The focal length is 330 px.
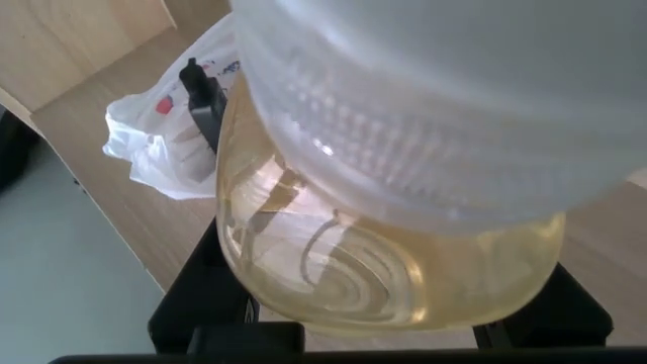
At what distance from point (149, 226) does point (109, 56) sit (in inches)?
16.78

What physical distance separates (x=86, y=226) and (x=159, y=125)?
3.968ft

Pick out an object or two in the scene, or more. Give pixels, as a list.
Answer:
- bottle (384, 243)

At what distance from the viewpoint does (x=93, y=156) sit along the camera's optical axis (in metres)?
0.527

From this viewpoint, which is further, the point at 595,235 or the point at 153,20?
the point at 153,20

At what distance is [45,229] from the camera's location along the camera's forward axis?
133.5 centimetres

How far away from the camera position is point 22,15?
53.7cm

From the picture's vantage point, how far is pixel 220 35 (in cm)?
45.4

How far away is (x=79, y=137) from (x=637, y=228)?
2.676ft

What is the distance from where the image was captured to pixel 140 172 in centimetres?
39.7

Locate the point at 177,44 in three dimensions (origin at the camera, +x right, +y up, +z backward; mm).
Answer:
(-302, 283, -686)

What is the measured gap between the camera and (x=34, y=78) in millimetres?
592

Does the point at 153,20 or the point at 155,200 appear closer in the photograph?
the point at 155,200

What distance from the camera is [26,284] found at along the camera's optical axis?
1.202 metres

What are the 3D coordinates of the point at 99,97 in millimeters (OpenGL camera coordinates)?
(-414, 155, -610)

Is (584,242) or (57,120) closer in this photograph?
(584,242)

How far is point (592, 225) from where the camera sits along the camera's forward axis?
1.292ft

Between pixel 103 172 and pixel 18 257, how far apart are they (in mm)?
1178
